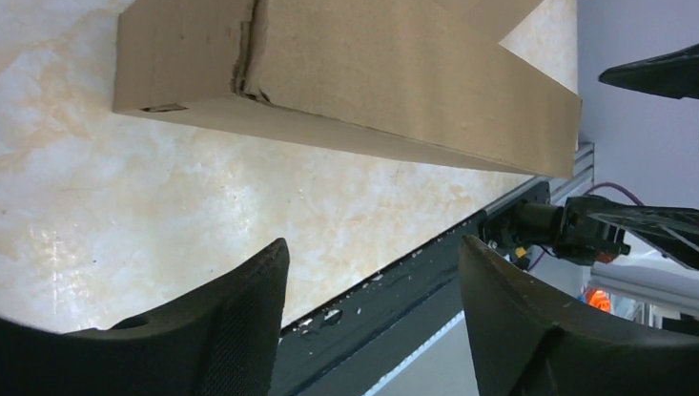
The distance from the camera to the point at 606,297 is 82.7 centimetres.
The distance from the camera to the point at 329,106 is 14.5 centimetres.
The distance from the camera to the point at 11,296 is 24.6 centimetres.
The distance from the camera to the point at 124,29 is 24.9 centimetres.
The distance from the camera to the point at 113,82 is 26.3 centimetres.
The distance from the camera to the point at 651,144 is 71.1 centimetres.
